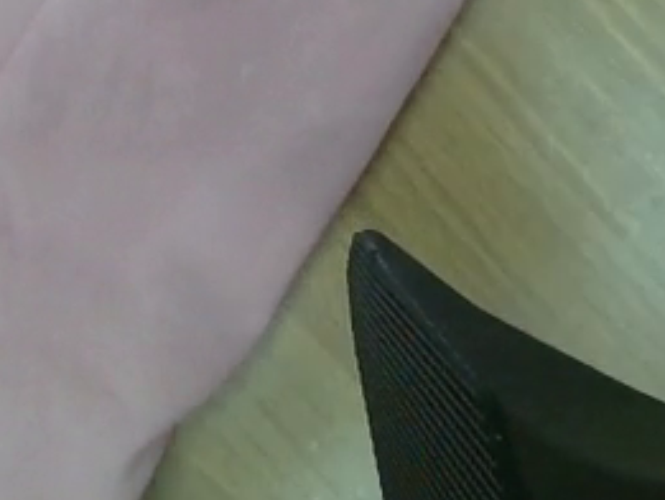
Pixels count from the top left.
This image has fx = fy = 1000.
<question>Can you measure point 352,450 to point 263,139? Measure in centimetres.</question>
<answer>7.8</answer>
<question>Estimate the real-world distance between point 493,21 and point 141,284. Measure in centimetres.</question>
<answer>10.5</answer>
<question>Can you measure point 327,44 to point 447,292? Measure in centimetres.</question>
<answer>12.1</answer>
<question>does point 263,139 sit closer to the lens than point 447,292 does</question>
<answer>no</answer>
<question>Find the distance between point 314,154 and the camera. Measure in centimetres.</question>
<answer>23.6</answer>
